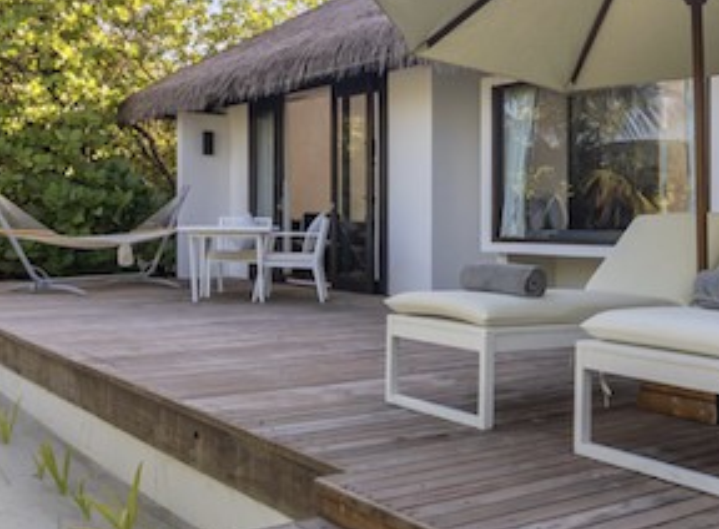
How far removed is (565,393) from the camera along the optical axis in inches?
152

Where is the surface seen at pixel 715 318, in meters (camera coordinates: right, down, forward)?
(1.04, 0.16, 2.67)

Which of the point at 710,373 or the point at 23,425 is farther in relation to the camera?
the point at 23,425

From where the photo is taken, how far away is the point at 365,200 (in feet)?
26.9

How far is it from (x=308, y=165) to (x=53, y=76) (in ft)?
11.4

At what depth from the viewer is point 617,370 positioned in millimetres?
2767

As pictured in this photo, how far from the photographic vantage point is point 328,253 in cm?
864

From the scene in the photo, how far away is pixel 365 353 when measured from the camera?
495 centimetres

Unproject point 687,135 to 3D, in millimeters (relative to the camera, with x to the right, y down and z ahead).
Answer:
(2147, -832, 5839)

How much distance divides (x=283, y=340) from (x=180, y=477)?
5.84 feet

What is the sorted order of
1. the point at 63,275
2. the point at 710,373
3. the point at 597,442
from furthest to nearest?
1. the point at 63,275
2. the point at 597,442
3. the point at 710,373

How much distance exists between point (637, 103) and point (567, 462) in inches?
158

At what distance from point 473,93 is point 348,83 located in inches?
52.9

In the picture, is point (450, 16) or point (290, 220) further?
point (290, 220)

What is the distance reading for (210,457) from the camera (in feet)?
11.3

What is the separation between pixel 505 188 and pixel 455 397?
3.71 meters

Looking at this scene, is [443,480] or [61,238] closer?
[443,480]

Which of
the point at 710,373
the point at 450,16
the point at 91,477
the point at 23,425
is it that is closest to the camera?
the point at 710,373

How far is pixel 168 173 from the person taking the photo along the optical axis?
494 inches

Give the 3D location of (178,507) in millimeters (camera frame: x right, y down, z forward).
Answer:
(-675, 910, 3764)

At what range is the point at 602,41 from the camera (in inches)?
166

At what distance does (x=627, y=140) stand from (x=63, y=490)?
4.13 meters

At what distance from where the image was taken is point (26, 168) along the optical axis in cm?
1042
